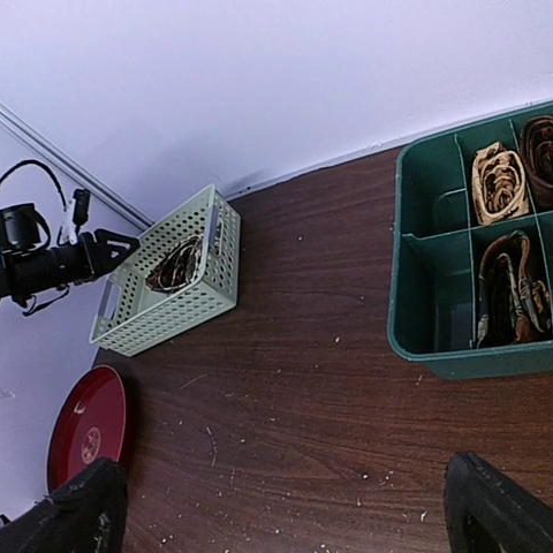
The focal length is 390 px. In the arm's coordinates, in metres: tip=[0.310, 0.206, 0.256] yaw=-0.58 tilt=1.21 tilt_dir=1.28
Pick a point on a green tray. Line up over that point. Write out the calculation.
Green tray: at (440, 242)
Going straight down, the gripper lands at: (473, 507)
Gap right in the image ≈ 0.039 m (measured in the arm's xy plane; from this camera angle, the point appears left of the landing spot)
Gap up in the image ≈ 0.213 m
Image right, in the arm's axes = (cos(yaw), sin(yaw)) = (cos(-0.58), sin(-0.58)) = (0.836, -0.548)
Image up, in the arm's axes = (-sin(yaw), cos(yaw)) = (0.548, 0.836)
Move = gap right × image right + gap up × image up = 0.039 × (0.836, -0.548) + 0.213 × (0.548, 0.836) = (0.149, 0.157) m
Goal = tip + move = (0.310, 0.206) + (0.149, 0.157) = (0.459, 0.363) m
Length of the move = √(0.149² + 0.157²) = 0.216 m
Lined up already (within 0.02 m)? 0.216 ≥ 0.02, so no
